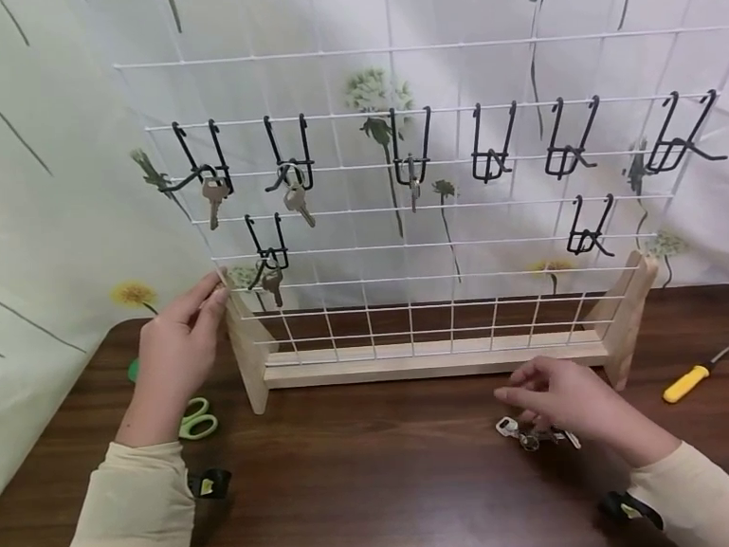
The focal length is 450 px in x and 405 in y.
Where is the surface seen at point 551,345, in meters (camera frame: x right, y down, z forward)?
(0.242, 0.103, 0.569)

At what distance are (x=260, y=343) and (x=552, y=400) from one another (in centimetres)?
34.7

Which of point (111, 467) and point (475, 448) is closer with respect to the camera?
point (111, 467)

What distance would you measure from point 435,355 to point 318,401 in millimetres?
162

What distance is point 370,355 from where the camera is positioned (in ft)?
1.90

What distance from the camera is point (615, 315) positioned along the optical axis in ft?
1.74

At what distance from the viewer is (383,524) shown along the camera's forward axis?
0.45m

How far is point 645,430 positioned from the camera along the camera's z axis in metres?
0.37

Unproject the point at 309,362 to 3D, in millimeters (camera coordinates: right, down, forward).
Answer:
(-70, 128, 588)

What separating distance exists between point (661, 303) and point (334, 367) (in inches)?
19.90

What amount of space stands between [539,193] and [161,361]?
17.51 inches

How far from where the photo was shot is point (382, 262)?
65.0cm

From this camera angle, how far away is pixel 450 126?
474 millimetres

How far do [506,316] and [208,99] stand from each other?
1.570 feet

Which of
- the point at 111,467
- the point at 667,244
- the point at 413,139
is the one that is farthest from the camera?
the point at 667,244

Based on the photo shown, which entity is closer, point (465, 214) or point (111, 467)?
point (111, 467)

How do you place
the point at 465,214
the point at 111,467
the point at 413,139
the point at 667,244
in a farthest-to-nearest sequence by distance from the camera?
the point at 667,244
the point at 465,214
the point at 413,139
the point at 111,467

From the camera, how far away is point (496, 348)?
0.57 meters

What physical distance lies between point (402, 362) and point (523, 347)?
0.16 m

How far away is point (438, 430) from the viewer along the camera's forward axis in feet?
1.70

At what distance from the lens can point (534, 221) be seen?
55.3 centimetres

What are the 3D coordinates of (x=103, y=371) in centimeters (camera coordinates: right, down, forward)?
(-37.2, 15.6, 67.5)
